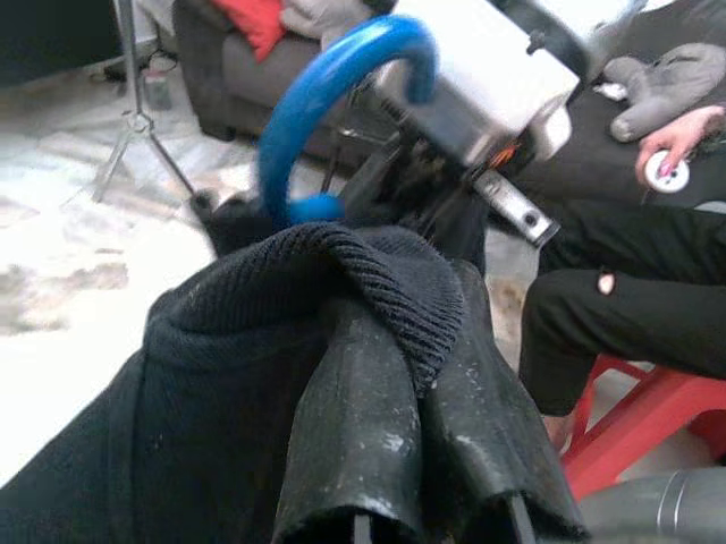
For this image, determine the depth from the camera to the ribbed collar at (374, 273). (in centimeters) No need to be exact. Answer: About 7 cm.
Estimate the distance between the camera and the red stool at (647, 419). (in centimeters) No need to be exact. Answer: About 69 cm.
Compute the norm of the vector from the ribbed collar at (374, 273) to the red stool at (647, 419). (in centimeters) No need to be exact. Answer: About 78 cm.
